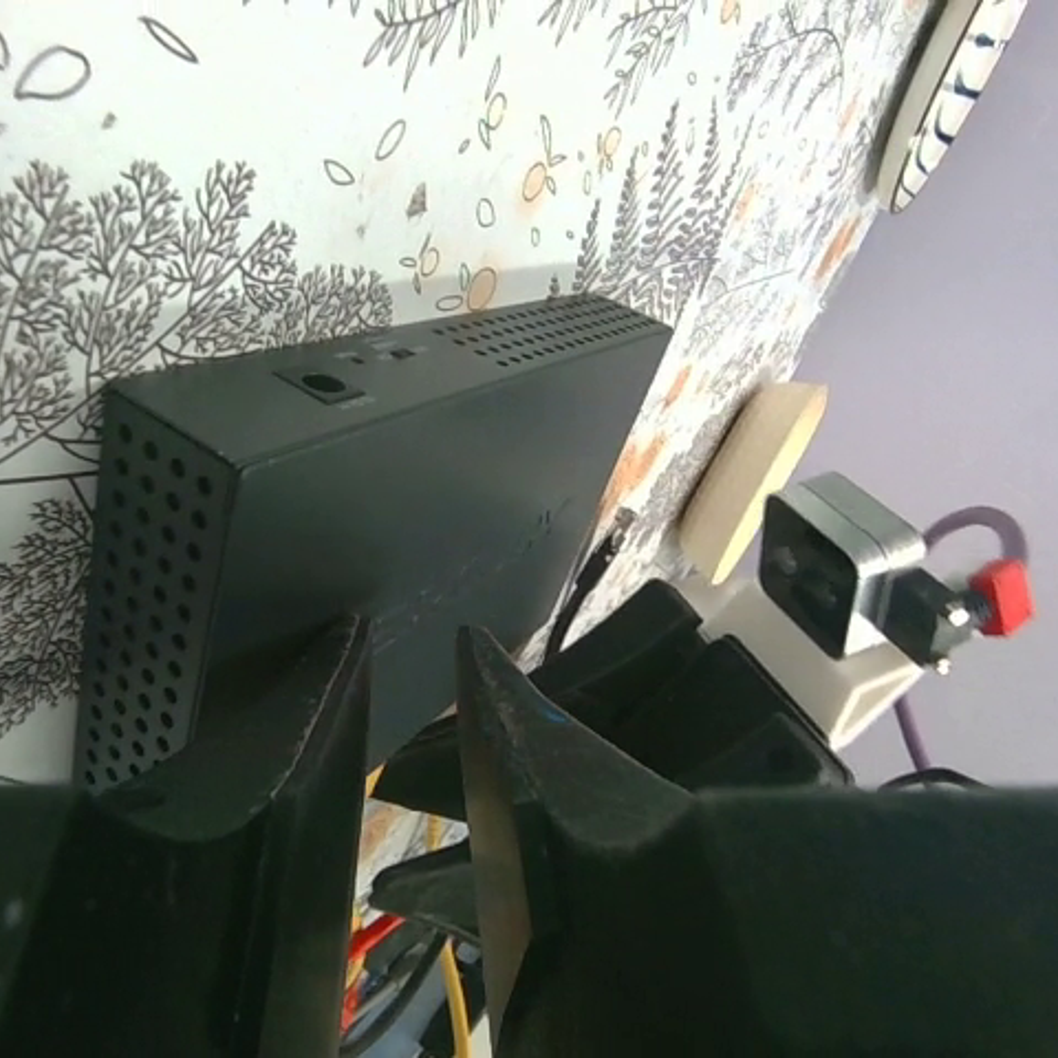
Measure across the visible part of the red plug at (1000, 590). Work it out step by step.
Physical size ≈ 2.0 cm
Endpoints: (995, 563), (1009, 632)
Apparent size = √((1009 − 995)² + (632 − 563)²) = 70 px
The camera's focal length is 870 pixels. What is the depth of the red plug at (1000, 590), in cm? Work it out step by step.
Depth = focal length × physical size / apparent size = 870 × 2.0 / 70 = 24.9 cm
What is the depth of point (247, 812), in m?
0.069
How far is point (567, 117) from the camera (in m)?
0.175
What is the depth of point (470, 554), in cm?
18.2
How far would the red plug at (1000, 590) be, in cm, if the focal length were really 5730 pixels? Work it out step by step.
Depth = focal length × physical size / apparent size = 5730 × 2.0 / 70 = 163.7 cm
